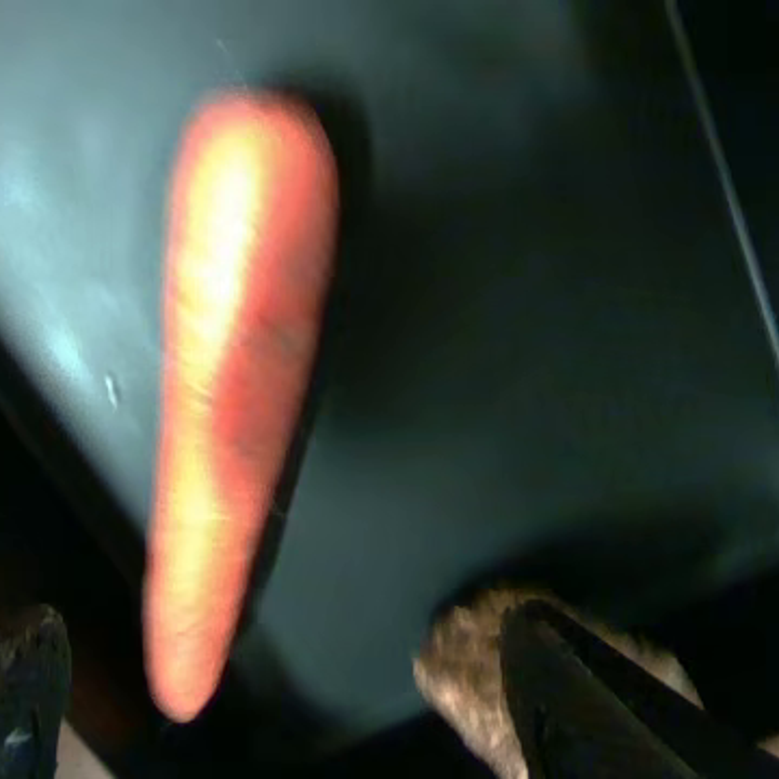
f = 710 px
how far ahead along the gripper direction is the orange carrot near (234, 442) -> Approximately 5.0 centimetres.
